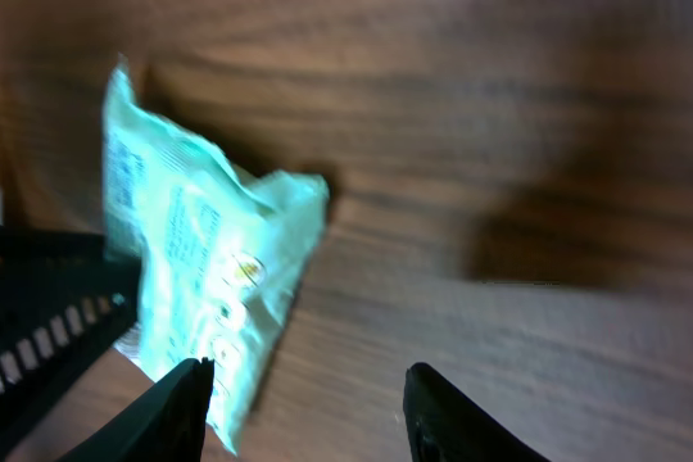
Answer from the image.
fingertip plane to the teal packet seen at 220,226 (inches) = 1.3
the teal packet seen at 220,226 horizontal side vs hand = left
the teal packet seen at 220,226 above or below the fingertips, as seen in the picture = above
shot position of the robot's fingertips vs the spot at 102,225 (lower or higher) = lower
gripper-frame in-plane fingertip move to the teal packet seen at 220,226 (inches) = left: 1.0, up: 0.9
